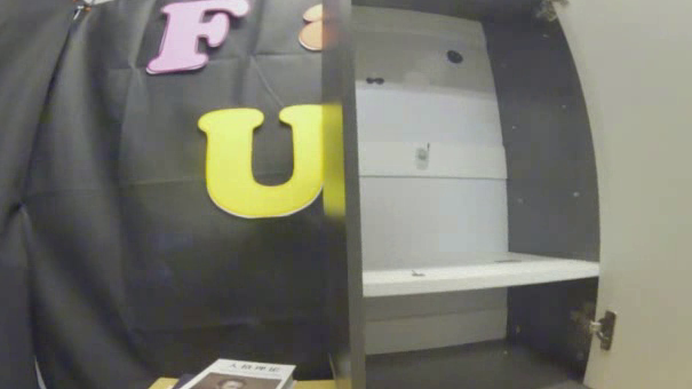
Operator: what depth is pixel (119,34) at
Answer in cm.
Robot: 91.8 cm
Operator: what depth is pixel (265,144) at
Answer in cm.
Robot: 91.2 cm
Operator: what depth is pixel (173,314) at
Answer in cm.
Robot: 79.3 cm
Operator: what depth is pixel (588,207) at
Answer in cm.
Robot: 47.9 cm
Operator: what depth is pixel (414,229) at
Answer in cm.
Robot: 69.7 cm
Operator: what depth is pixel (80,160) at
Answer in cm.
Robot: 79.3 cm
